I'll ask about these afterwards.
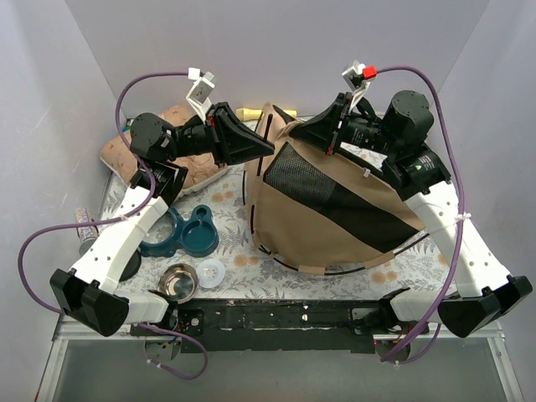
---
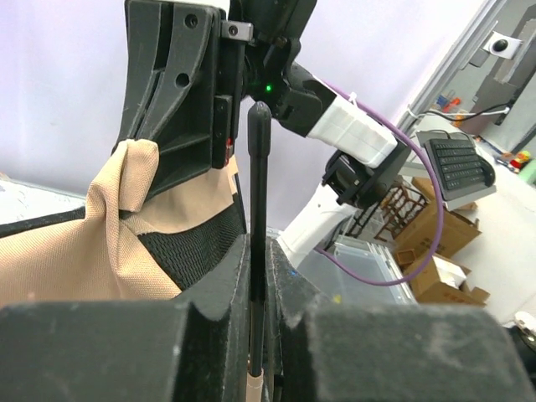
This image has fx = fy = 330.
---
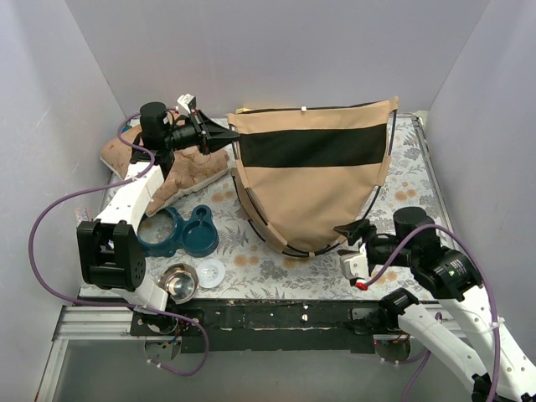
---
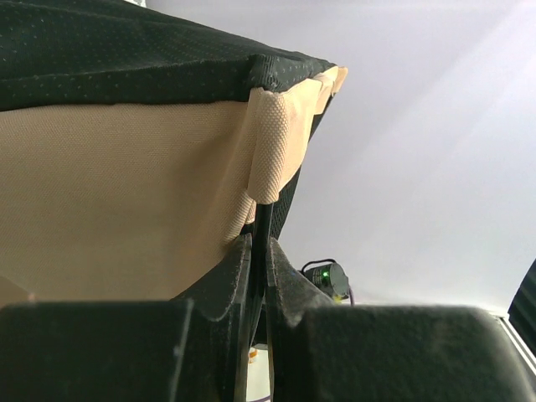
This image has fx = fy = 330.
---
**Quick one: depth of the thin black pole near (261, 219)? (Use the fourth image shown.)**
12 centimeters or so.

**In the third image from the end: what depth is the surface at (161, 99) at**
Somewhere near 18 centimeters.

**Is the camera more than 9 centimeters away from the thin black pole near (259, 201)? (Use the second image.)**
yes

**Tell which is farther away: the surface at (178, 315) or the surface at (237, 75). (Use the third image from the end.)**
It would be the surface at (237, 75).

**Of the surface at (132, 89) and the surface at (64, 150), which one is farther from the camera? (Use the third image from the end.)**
The surface at (64, 150) is further.

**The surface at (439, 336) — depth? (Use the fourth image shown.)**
3 centimeters or so.

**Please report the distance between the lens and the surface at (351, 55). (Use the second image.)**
Approximately 67 centimeters.

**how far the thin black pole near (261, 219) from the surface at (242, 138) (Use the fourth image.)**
I get 3 centimeters.

